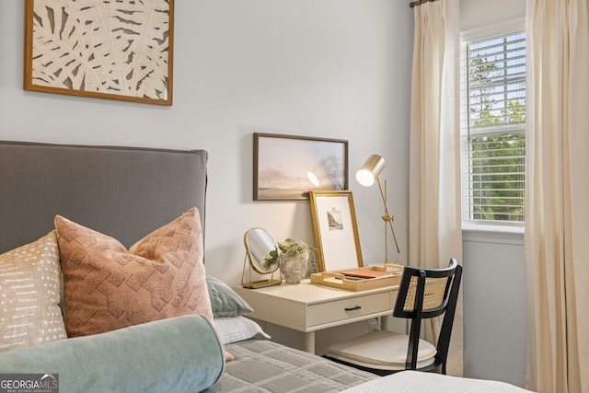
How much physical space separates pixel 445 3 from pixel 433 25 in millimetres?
151

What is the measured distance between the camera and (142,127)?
2387mm

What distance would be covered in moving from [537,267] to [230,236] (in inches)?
65.7

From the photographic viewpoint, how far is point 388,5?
3.48m

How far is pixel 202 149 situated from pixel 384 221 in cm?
141

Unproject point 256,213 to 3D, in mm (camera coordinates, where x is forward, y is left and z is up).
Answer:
(2799, 203, -88)

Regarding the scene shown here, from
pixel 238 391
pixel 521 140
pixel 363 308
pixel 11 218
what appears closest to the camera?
pixel 238 391

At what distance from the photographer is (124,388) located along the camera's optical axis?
1.19 meters

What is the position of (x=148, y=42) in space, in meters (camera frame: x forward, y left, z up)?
(2.38, 0.66, 0.69)

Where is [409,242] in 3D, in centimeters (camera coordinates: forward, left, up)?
(353, -77, -31)

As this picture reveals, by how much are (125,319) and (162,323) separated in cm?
14

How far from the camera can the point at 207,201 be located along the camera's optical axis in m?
2.60

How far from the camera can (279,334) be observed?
2.86 meters

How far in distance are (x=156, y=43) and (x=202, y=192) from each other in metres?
0.71

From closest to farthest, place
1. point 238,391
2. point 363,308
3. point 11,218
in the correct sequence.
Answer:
point 238,391
point 11,218
point 363,308

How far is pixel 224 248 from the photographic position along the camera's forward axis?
2660 millimetres

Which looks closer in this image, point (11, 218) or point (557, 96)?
point (11, 218)

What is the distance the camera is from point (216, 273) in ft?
8.64

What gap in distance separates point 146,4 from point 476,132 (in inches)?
83.9

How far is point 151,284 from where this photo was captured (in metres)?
1.53

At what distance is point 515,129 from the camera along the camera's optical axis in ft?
10.5

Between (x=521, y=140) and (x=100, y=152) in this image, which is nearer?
(x=100, y=152)

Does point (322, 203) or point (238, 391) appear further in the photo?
point (322, 203)
